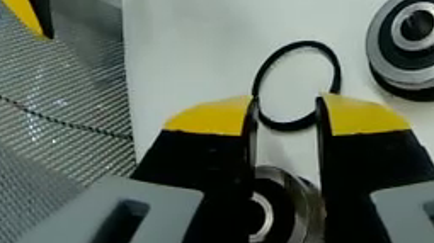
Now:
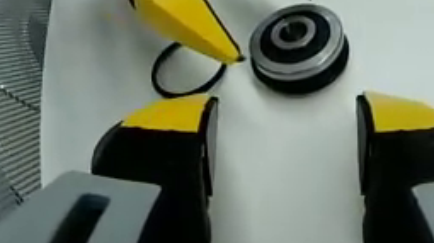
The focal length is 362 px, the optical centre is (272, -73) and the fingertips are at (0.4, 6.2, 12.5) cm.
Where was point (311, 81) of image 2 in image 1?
out of view
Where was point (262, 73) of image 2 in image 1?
[389, 84]
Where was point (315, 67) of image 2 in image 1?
out of view
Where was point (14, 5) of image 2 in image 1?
[88, 45]
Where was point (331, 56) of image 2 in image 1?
out of view
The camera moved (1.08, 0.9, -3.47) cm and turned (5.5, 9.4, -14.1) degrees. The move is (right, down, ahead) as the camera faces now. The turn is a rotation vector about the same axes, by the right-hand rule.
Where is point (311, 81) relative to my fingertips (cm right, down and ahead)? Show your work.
Match in image 1: out of view, so can't triangulate
Depth by eye ≈ 13.6 cm
Right of the camera ≈ 1.6 cm
Down from the camera ≈ 6.2 cm
From the fingertips = (right, down, depth) - fingertips = (1.6, 6.2, 13.6) - (0.4, 6.2, 12.5) = (1.2, 0.0, 1.1) cm
Between the fingers? maybe
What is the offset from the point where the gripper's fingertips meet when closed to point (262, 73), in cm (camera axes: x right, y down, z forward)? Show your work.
Match in image 1: (389, 84)
Lens distortion: too large to triangulate
Depth by eye ≈ 14.2 cm
Right of the camera ≈ -0.4 cm
Down from the camera ≈ 6.1 cm
From the fingertips = (right, down, depth) - fingertips = (-0.4, 6.1, 14.2) - (0.4, 6.2, 12.5) = (-0.8, -0.1, 1.7) cm
Between the fingers? no
